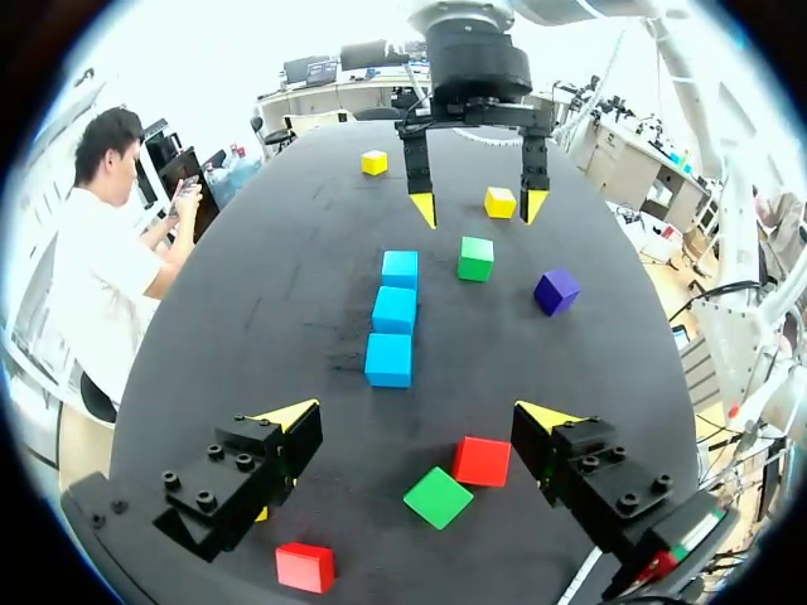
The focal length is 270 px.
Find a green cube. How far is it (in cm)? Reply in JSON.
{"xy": [438, 498], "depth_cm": 12.6}
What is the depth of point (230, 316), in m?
0.228
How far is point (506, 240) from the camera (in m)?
0.297
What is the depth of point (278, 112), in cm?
204.0
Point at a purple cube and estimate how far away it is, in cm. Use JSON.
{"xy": [556, 293], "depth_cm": 21.6}
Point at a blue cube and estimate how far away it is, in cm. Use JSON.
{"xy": [387, 364], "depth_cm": 17.5}
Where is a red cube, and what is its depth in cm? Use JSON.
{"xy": [483, 459], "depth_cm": 14.0}
